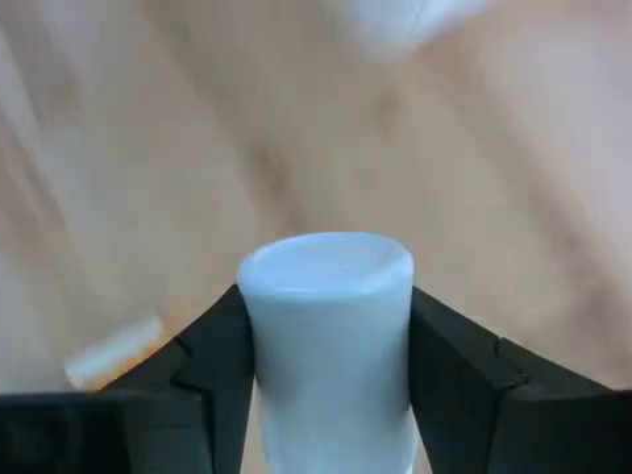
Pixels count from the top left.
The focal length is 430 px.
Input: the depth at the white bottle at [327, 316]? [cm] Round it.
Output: 8 cm
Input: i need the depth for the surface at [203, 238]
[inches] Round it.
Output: 8 in
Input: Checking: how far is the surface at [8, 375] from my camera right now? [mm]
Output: 216 mm
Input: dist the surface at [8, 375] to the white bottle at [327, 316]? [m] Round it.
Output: 0.22 m
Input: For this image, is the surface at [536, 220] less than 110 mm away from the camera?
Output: nope
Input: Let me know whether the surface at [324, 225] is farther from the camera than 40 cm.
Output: nope
